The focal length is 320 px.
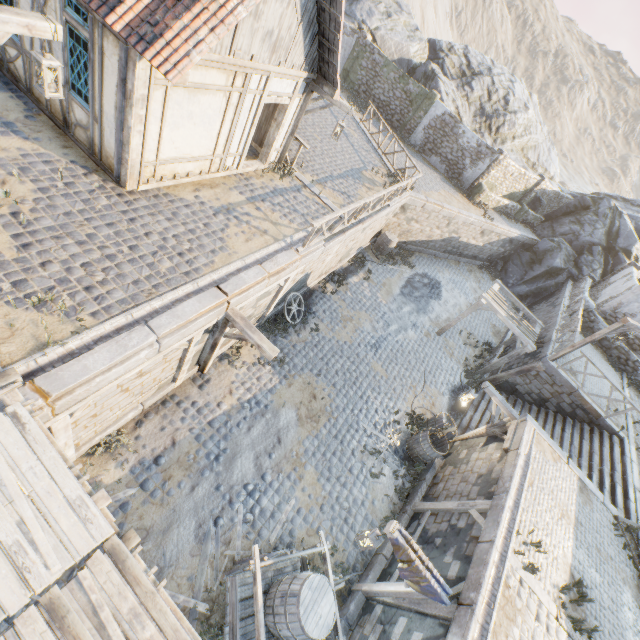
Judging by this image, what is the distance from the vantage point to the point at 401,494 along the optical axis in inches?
398

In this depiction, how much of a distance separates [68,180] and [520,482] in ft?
42.1

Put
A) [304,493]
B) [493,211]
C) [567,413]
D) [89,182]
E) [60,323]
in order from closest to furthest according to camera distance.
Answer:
[60,323] → [89,182] → [304,493] → [567,413] → [493,211]

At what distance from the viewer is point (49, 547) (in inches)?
140

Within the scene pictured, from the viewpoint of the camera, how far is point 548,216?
27.3m

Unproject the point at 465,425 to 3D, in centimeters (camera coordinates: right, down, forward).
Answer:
(606, 440, 1334)

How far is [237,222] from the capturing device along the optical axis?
878 centimetres

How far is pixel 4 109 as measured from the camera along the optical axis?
23.4 feet

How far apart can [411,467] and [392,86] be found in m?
24.1

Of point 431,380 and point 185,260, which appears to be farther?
point 431,380

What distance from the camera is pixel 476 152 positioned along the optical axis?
21484 mm

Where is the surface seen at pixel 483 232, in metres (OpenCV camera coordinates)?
(11.17, -5.98, 21.86)

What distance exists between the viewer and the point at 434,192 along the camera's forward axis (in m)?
19.4

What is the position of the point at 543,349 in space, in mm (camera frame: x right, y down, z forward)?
(10133, 1337, 14508)

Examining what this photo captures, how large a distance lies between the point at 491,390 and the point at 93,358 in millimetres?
10957

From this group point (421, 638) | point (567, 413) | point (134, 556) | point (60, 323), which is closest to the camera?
point (134, 556)

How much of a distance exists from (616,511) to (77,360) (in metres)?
14.4

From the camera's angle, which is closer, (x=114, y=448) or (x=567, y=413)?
(x=114, y=448)

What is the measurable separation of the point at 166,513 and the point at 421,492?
7389mm

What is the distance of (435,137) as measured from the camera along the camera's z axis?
22.3 m

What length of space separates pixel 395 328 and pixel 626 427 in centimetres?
1024

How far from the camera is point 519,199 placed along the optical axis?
25.5 m

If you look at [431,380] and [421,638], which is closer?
[421,638]
